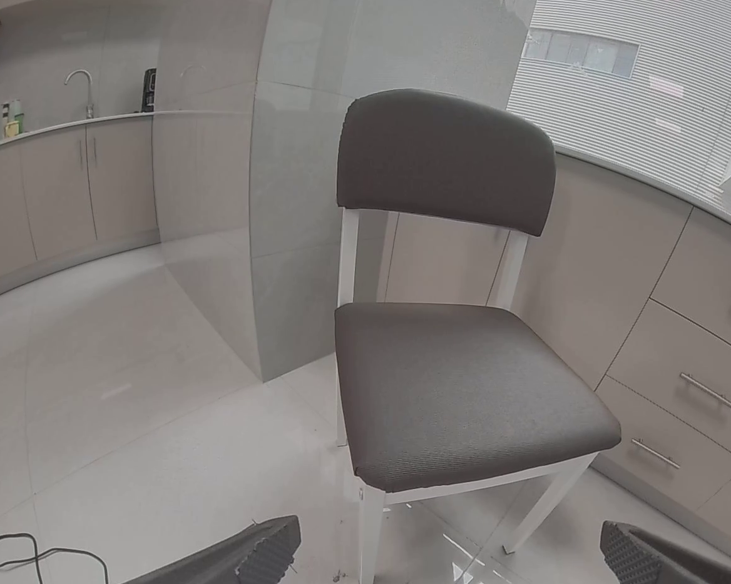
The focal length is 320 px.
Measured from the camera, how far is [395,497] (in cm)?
31.7

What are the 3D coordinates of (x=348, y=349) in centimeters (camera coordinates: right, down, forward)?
(-2.4, 7.9, 45.9)

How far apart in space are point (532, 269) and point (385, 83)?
2.104 feet

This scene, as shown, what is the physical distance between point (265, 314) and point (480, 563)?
0.829 m

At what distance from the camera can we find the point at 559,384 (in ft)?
1.318

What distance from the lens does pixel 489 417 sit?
0.337m

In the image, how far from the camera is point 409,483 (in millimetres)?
272

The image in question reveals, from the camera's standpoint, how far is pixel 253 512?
611 mm

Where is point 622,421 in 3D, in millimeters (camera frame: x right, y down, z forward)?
(650, 311, 612)

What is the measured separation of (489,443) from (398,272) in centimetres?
82.4

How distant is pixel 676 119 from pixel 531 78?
58.7cm

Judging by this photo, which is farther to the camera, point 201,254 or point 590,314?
point 201,254

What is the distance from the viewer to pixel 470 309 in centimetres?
60.2

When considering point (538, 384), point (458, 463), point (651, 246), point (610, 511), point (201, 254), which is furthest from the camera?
point (201, 254)

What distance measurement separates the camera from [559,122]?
1082mm

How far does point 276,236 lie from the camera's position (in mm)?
847

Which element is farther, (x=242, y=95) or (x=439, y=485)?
(x=242, y=95)

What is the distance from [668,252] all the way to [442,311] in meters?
0.506

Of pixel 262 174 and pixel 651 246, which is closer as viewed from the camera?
pixel 651 246

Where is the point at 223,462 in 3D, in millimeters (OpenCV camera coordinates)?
(-372, 397, 723)

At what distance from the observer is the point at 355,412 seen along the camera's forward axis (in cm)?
34.6

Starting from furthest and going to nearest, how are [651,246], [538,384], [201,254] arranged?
[201,254] → [651,246] → [538,384]

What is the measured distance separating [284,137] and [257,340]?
53.0 centimetres
